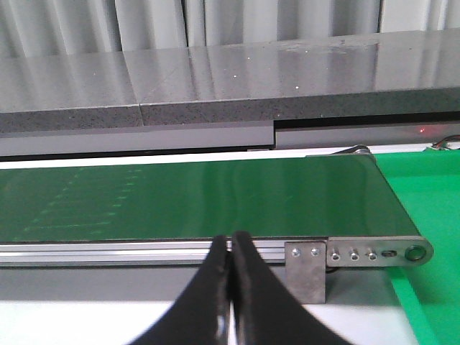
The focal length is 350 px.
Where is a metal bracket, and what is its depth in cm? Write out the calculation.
Location: (304, 256)
Edge pixels: (286, 272), (325, 272)
Apparent span = 325 − 286 = 39 px
Physical span ≈ 3.0 cm
Distance from the camera = focal length × physical span / apparent span = 350 × 3.0 / 39 = 26.9 cm
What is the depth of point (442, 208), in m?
0.376
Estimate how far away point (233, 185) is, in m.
0.350
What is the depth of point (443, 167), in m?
0.427
